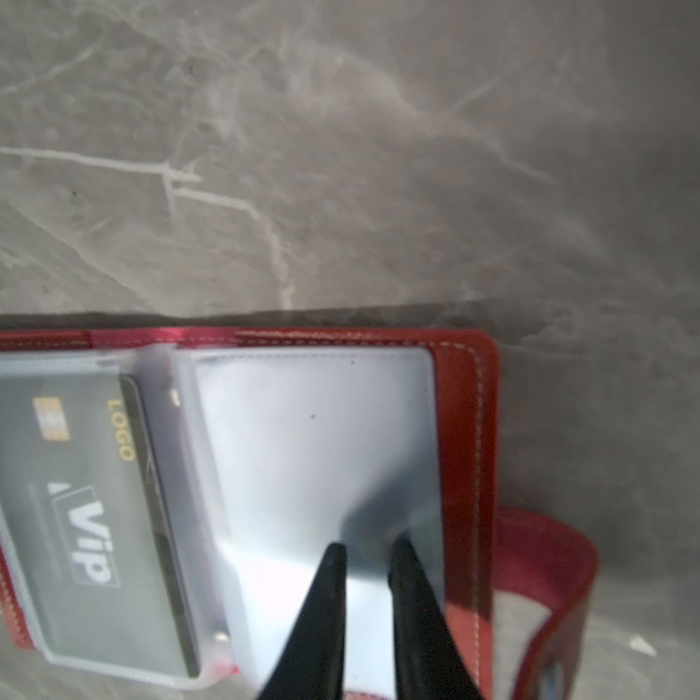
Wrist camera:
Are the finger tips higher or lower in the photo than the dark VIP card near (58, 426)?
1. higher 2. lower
2.
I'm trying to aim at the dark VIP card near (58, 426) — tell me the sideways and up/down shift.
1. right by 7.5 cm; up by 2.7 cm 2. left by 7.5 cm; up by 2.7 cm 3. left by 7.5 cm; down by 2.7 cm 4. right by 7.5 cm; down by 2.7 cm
2.
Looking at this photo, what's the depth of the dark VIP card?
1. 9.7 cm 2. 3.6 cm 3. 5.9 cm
1.
